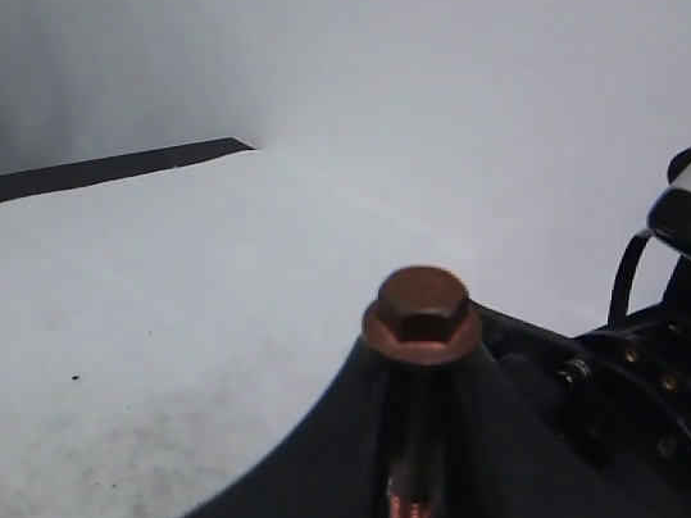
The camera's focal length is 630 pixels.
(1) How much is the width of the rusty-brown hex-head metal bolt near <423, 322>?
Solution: 1.9cm
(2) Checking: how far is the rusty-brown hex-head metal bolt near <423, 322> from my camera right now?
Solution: 9.8cm
